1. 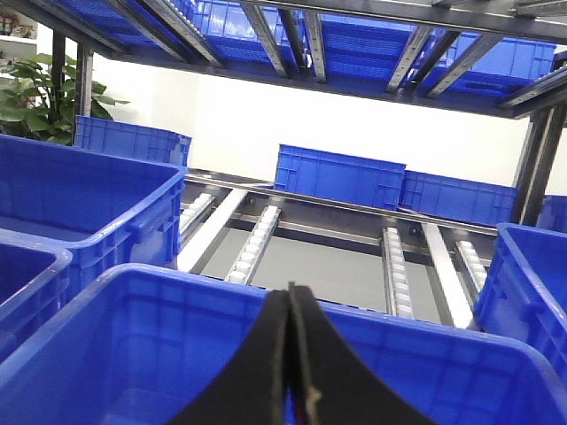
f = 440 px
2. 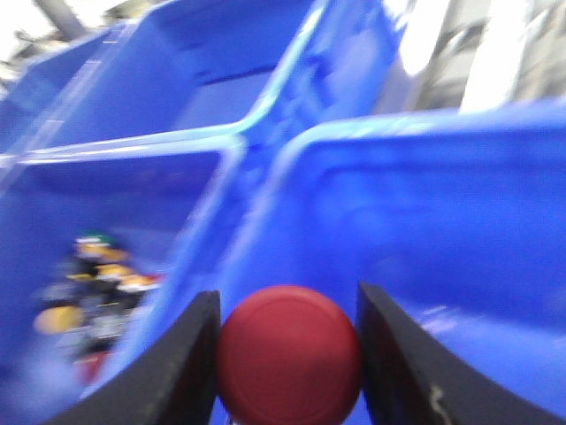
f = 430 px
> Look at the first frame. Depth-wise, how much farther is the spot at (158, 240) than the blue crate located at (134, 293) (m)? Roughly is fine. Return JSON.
{"value_m": 0.2}
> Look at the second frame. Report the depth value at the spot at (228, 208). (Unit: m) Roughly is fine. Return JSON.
{"value_m": 0.3}
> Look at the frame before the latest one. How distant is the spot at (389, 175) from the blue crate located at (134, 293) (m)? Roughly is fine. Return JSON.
{"value_m": 1.1}
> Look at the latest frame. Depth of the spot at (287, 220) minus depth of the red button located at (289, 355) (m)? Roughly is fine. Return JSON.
{"value_m": 0.2}
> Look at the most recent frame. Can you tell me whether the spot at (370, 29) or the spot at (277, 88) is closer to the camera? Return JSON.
{"value": "spot at (277, 88)"}
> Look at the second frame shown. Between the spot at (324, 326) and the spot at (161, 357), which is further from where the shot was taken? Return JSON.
{"value": "spot at (324, 326)"}
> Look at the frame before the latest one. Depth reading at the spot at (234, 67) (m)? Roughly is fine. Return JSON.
{"value_m": 2.0}
